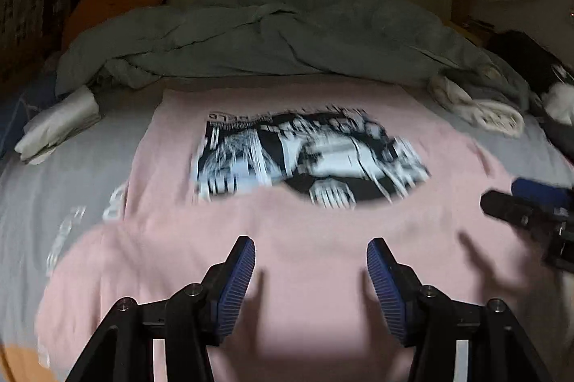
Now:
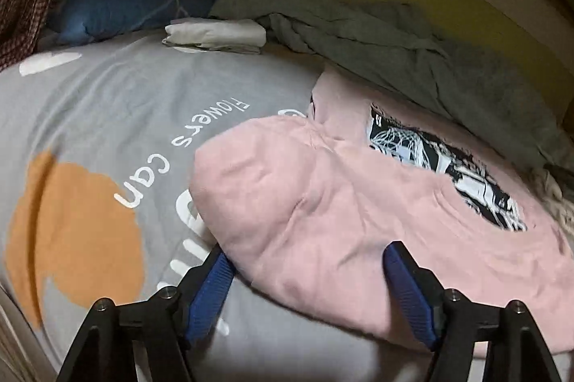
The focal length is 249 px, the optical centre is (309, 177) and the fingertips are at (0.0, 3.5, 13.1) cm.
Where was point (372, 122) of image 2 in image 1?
[203, 148]
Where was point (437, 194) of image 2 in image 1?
[272, 213]
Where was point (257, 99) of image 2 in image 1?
[92, 192]
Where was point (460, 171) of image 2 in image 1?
[316, 151]
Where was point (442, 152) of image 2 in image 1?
[295, 133]
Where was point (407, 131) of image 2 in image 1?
[246, 132]
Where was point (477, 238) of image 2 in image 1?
[344, 238]
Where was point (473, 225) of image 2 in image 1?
[334, 225]
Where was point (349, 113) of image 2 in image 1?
[173, 155]
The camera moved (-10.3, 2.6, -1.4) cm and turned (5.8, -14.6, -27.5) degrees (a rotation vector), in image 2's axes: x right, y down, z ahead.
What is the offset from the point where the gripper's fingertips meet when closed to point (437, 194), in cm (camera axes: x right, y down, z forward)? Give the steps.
Match in image 1: (272, 213)
Lens distortion: too large to triangulate
Depth ≈ 20.0 cm
Right of the camera ≈ 11.4 cm
Down from the camera ≈ 1.5 cm
From the fingertips = (right, down, depth) - fingertips = (11.4, 1.5, 20.0) - (0.0, 3.5, 13.1) = (11.4, -2.0, 6.9) cm
Between the fingers? no
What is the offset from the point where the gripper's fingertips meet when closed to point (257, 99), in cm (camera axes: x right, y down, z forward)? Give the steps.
Match in image 1: (92, 192)
Lens distortion: too large to triangulate
Depth ≈ 24.5 cm
Right of the camera ≈ -5.4 cm
Down from the camera ≈ -8.2 cm
From the fingertips = (right, down, depth) - fingertips = (-5.4, -8.2, 24.5) - (0.0, 3.5, 13.1) = (-5.4, -11.7, 11.4) cm
Between the fingers? no
